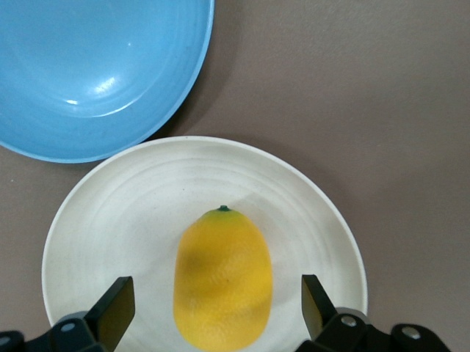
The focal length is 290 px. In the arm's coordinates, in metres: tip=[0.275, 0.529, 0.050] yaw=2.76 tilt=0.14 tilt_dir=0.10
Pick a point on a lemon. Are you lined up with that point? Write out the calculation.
Lemon: pixel (222, 296)
Where the gripper would land: (218, 280)
Error right in the picture ≈ 0.005 m
Error up in the picture ≈ -0.004 m
Picture right, in the arm's axes = (cos(yaw), sin(yaw)) = (cos(2.76), sin(2.76)) = (-0.928, 0.372)
Picture up, in the arm's axes = (-sin(yaw), cos(yaw)) = (-0.372, -0.928)
Move = error right × picture right + error up × picture up = 0.005 × (-0.928, 0.372) + (-0.004) × (-0.372, -0.928) = (-0.003, 0.006) m
New position = tip + move = (0.275, 0.529) + (-0.003, 0.006) = (0.272, 0.535) m
Distance to move = √((-0.003)² + 0.006²) = 0.007 m
Lined up (within 0.02 m)? 0.007 < 0.02, so yes
